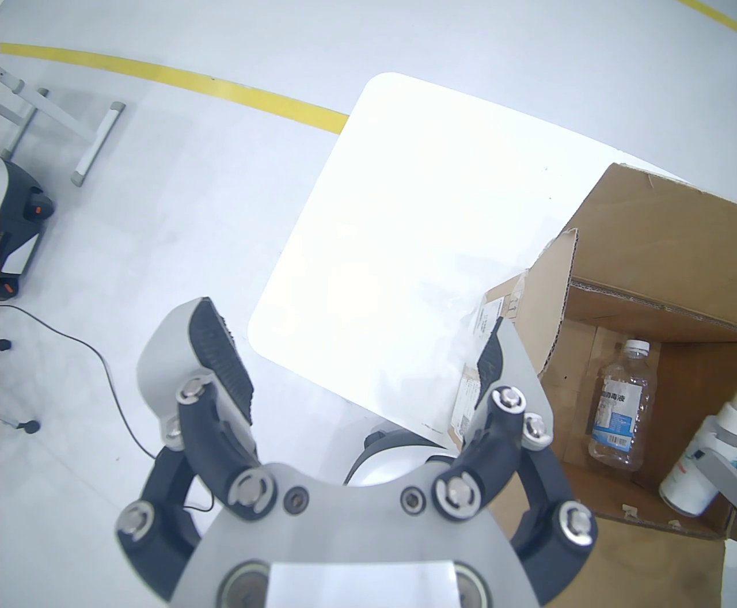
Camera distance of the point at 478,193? 0.472 m
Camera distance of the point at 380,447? 0.807 m
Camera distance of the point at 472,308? 0.454 m
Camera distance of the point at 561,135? 0.465 m
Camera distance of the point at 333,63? 1.203 m
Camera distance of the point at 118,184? 1.243 m
